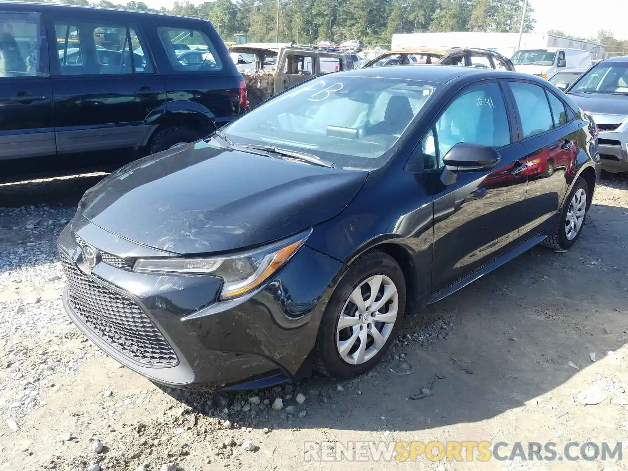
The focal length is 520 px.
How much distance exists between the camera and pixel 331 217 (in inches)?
99.3

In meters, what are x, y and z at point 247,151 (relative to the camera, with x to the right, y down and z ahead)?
(-0.42, -0.53, 3.27)

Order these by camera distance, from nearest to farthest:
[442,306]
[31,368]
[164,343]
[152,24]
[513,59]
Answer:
[164,343], [31,368], [442,306], [152,24], [513,59]

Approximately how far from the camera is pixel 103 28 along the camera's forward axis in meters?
5.34

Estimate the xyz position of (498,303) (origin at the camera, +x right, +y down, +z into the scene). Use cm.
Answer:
(139, 51, 389)

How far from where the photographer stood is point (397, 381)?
291cm

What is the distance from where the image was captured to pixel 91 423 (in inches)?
99.8

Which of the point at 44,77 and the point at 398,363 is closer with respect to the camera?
the point at 398,363

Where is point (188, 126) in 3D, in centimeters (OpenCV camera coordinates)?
(-143, -124, 587)

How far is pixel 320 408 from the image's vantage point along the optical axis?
8.81 ft

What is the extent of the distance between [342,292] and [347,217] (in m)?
0.37

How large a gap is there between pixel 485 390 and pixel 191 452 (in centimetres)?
160

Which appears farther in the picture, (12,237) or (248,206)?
(12,237)

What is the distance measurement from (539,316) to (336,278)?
2000 mm

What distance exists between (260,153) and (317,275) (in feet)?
3.65

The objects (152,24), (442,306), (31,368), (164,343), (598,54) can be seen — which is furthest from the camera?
(598,54)

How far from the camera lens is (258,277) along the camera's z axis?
2.28 metres

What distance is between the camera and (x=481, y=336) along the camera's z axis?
3.42 metres

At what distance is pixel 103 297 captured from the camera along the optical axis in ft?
8.13

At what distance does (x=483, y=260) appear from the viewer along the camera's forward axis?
11.8 ft

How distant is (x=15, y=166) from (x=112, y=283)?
3.30 metres

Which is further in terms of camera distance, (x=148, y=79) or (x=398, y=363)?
(x=148, y=79)

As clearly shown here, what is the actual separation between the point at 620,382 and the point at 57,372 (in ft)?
10.5
